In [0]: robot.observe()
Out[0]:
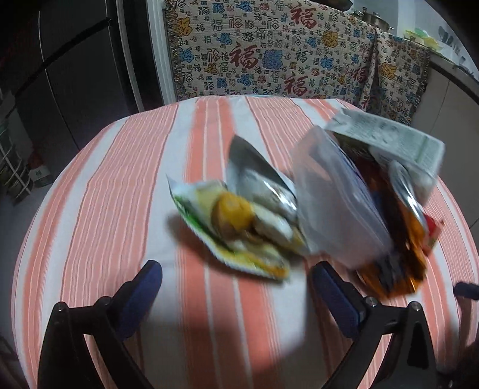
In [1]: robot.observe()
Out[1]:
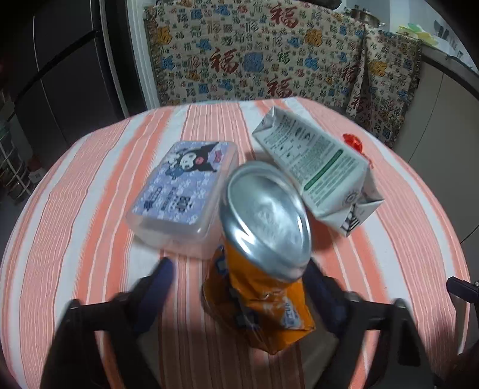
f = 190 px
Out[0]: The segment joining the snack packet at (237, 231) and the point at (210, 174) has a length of 0.084 m.
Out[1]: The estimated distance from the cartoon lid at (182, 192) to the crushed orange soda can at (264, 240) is 0.071 m.
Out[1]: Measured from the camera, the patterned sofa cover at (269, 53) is 0.584 m away.
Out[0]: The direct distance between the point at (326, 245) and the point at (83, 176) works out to 0.242 m.
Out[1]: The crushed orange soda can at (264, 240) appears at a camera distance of 0.052 m.
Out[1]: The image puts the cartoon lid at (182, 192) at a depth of 0.107 m.
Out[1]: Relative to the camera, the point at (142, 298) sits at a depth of 0.065 m.
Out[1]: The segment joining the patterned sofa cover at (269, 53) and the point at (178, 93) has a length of 0.424 m.
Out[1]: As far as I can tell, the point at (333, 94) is 0.735 m from the camera.
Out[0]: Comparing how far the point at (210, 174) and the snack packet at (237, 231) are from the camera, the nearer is the snack packet at (237, 231).
